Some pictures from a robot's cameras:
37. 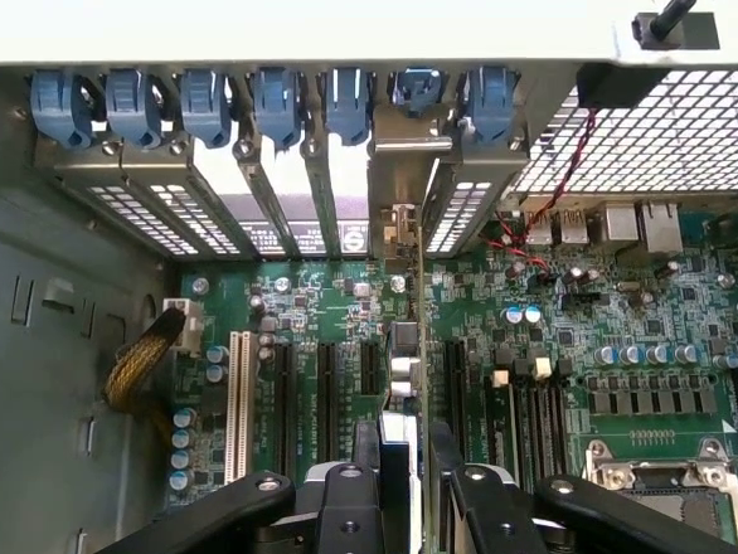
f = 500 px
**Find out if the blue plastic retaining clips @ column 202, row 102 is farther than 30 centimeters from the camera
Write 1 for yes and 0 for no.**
0

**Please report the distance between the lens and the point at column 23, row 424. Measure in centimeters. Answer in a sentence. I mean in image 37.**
As far as I can tell, the point at column 23, row 424 is 14.4 centimeters from the camera.

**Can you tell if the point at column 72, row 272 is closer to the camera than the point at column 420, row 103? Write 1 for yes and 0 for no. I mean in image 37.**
0

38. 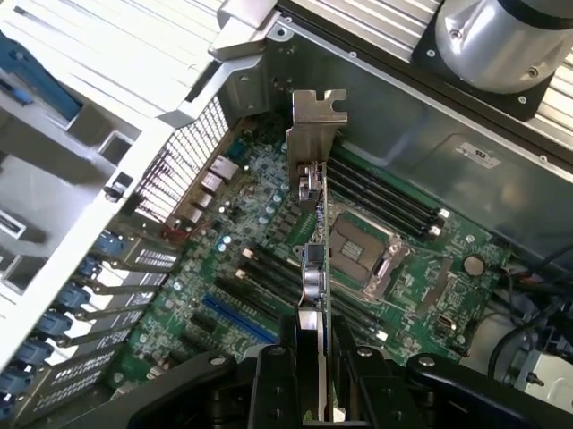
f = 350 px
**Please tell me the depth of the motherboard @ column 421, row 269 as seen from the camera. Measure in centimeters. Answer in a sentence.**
The image puts the motherboard @ column 421, row 269 at a depth of 34.9 centimeters.

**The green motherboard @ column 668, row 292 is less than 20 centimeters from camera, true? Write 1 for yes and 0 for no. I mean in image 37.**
0

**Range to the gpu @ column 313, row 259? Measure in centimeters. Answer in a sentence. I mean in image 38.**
The distance between the camera and the gpu @ column 313, row 259 comes out to 14.9 centimeters.

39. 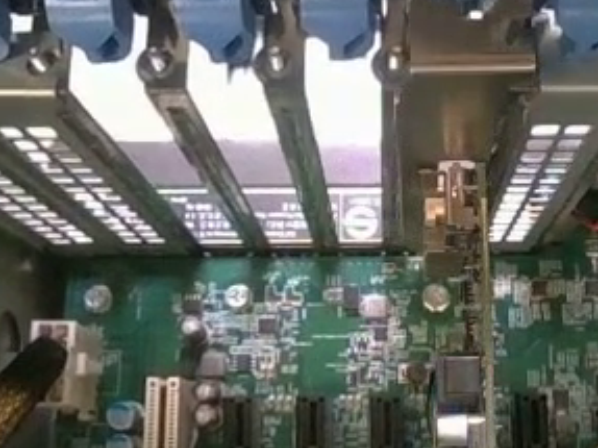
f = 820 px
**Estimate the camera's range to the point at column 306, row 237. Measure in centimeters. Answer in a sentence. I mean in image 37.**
From where the picture was taken, the point at column 306, row 237 is about 22.3 centimeters away.

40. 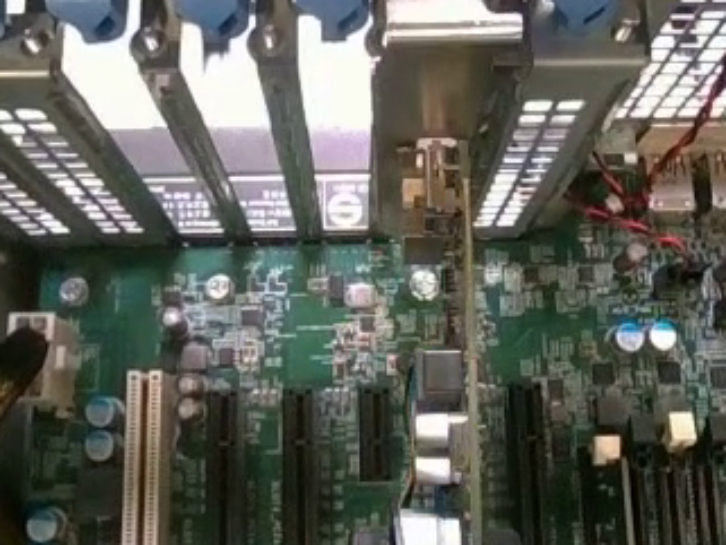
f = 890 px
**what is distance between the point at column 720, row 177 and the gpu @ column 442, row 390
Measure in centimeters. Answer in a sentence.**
The distance from the point at column 720, row 177 to the gpu @ column 442, row 390 is 13.7 centimeters.

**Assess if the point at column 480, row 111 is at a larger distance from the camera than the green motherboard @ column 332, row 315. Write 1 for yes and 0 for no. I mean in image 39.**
0

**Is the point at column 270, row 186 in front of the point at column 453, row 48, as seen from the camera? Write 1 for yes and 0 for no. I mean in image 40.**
0

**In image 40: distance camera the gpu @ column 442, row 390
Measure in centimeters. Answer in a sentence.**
Measured from the camera, the gpu @ column 442, row 390 is 15.1 centimeters away.

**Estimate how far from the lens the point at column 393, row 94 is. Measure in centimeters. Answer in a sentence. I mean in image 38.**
The estimated depth of the point at column 393, row 94 from the camera is 23.8 centimeters.

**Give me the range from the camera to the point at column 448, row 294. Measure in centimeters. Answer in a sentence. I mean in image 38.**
The scene depth at the point at column 448, row 294 is 34.4 centimeters.

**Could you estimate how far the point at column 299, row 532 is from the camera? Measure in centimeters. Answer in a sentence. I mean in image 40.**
The scene depth at the point at column 299, row 532 is 23.7 centimeters.

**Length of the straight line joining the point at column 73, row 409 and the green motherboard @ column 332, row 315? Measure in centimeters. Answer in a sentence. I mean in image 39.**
distance from the point at column 73, row 409 to the green motherboard @ column 332, row 315 is roughly 7.7 centimeters

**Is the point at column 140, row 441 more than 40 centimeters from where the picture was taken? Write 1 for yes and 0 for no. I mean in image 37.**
0

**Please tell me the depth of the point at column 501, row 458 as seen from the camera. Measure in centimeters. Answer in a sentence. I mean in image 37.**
The depth of the point at column 501, row 458 is 23.2 centimeters.

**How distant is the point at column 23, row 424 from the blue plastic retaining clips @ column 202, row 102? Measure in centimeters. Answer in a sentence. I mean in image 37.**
The 3D distance between the blue plastic retaining clips @ column 202, row 102 and the point at column 23, row 424 comes to 10.9 centimeters.

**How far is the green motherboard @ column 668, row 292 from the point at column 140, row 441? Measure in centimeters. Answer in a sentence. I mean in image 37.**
distance from the green motherboard @ column 668, row 292 to the point at column 140, row 441 is roughly 26.6 centimeters

